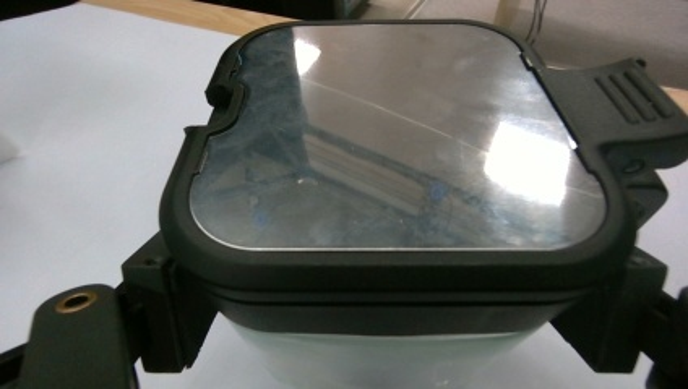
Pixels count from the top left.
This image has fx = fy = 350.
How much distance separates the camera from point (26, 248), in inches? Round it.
8
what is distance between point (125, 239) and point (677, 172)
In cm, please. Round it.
32
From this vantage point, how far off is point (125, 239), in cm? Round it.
20
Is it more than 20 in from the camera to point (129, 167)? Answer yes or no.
No
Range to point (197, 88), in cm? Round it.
29
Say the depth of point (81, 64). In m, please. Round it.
0.33
